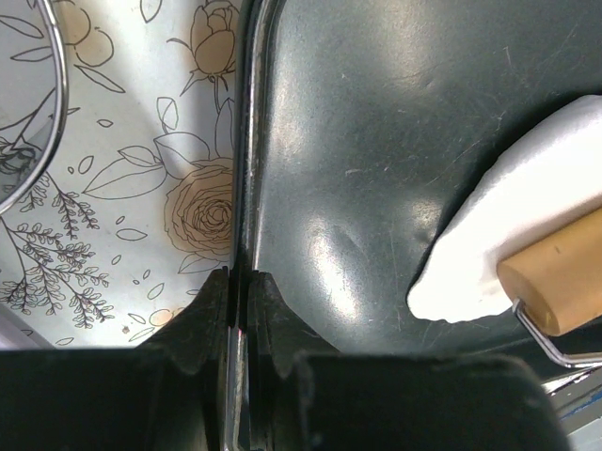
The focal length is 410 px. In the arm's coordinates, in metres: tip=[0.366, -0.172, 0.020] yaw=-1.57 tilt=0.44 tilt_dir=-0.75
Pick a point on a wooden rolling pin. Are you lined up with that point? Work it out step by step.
Wooden rolling pin: at (575, 276)
Where the gripper would land: (235, 264)
Error right in the picture ≈ 0.147 m
Error up in the picture ≈ -0.016 m
Picture right, in the arm's axes = (cos(yaw), sin(yaw)) = (cos(-1.57), sin(-1.57)) = (0.001, -1.000)
Picture up, in the arm's axes = (-sin(yaw), cos(yaw)) = (1.000, 0.001)
Move = error right × picture right + error up × picture up = 0.147 × (0.001, -1.000) + (-0.016) × (1.000, 0.001) = (-0.016, -0.147) m
Target = tip + move = (0.366, -0.172) + (-0.016, -0.147) = (0.350, -0.319) m
Distance to move = √((-0.016)² + (-0.147)²) = 0.148 m
Lined up (within 0.02 m)? 0.148 ≥ 0.02, so no
